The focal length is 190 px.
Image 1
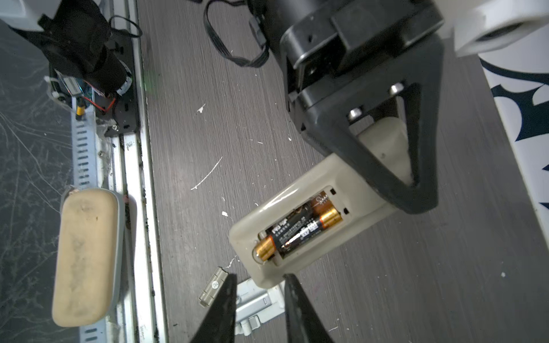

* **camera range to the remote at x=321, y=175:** 4.7in
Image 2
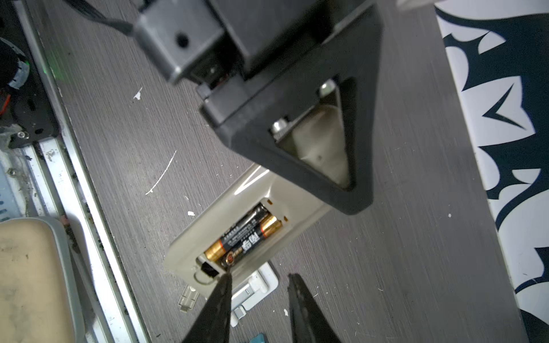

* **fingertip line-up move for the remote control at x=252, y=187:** Left 0.2in, up 1.3in
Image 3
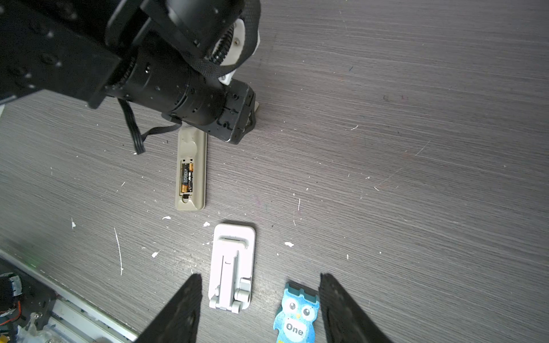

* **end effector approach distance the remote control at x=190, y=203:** 7.6in
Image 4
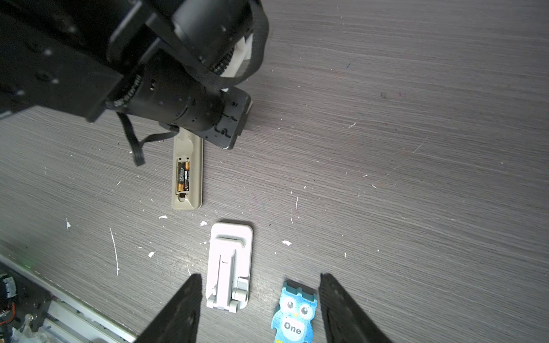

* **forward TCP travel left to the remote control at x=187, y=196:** 7.7in
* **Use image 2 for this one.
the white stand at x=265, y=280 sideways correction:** Right 0.3in
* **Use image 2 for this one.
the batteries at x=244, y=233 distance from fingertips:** 1.1in
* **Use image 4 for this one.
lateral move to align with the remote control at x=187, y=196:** Left 4.5in
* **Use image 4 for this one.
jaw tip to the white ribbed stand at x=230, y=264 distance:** 7.8in
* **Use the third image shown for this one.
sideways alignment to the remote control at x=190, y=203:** Left 4.4in
